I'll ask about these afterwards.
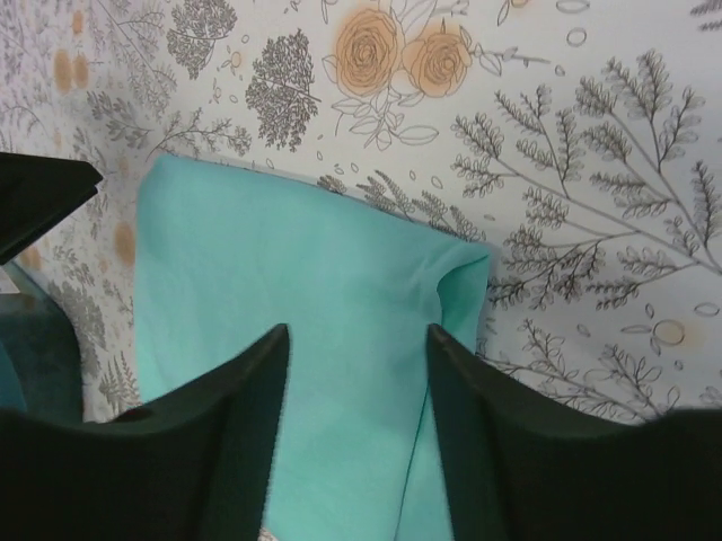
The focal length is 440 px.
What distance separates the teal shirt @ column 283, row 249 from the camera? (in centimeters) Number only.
23.8
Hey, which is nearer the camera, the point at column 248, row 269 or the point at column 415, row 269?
point at column 415, row 269
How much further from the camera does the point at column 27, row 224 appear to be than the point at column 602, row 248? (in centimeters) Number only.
5.9
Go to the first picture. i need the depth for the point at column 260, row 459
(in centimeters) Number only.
10.3
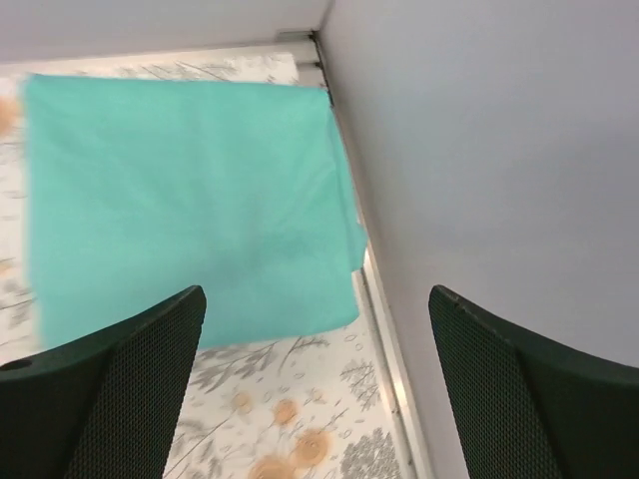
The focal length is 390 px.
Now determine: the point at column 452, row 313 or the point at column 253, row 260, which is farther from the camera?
point at column 253, row 260
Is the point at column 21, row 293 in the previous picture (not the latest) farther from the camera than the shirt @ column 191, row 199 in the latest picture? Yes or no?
yes
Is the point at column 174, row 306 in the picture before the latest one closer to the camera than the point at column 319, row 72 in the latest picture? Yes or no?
yes
